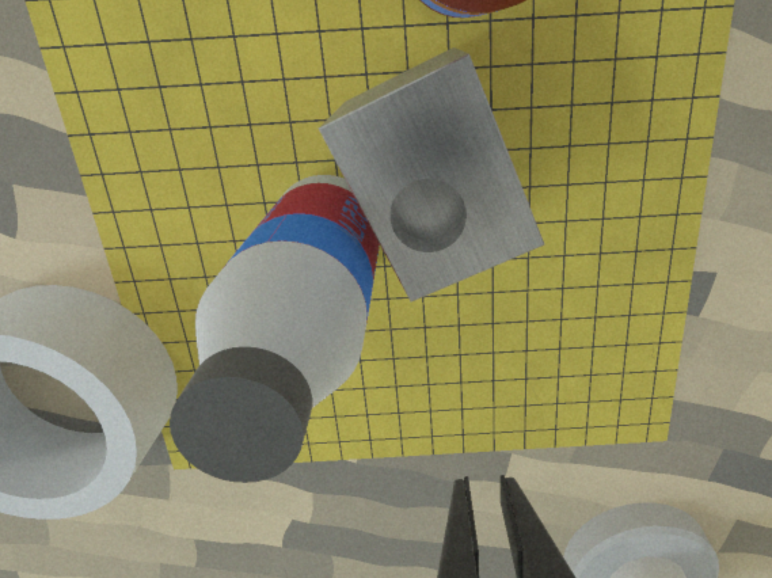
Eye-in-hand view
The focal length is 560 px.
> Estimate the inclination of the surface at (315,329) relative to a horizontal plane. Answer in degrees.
about 68°
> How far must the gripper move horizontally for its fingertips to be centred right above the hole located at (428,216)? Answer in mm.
about 32 millimetres
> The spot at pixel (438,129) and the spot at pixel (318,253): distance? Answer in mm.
about 53 millimetres
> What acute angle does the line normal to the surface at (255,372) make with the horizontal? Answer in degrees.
about 0°
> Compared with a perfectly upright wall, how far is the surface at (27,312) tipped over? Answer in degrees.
about 0°
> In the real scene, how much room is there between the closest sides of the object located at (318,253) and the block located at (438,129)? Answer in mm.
about 9 millimetres
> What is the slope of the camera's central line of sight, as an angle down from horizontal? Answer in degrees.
about 65°
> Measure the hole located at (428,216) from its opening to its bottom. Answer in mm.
about 13 millimetres
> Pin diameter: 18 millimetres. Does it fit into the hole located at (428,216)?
yes
